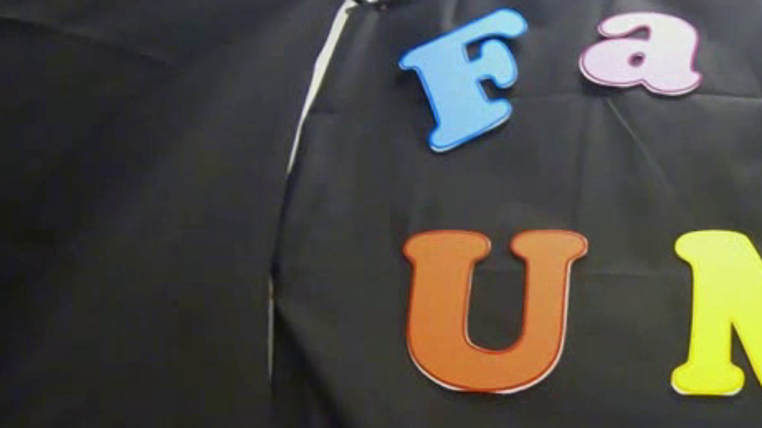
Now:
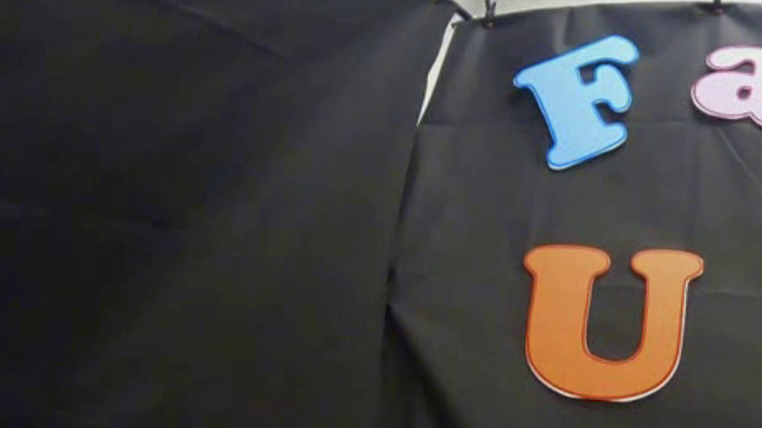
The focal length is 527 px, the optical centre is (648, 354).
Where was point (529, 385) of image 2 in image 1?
[413, 379]
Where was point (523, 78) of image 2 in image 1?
[408, 59]
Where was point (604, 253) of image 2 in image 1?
[484, 237]
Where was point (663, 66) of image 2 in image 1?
[554, 38]
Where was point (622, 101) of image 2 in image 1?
[507, 76]
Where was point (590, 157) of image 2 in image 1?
[473, 137]
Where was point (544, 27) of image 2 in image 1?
[435, 5]
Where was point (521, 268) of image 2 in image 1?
[401, 257]
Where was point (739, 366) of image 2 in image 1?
[628, 351]
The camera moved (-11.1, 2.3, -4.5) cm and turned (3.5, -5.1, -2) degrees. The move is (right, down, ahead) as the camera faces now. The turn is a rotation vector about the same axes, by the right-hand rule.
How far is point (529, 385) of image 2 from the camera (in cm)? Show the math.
Same point in image 1: (413, 379)
Lens distortion: too large to triangulate
Depth by eye ≈ 85.3 cm
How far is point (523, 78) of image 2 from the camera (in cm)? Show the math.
Same point in image 1: (408, 59)
Lens distortion: too large to triangulate
Depth by eye ≈ 92.9 cm
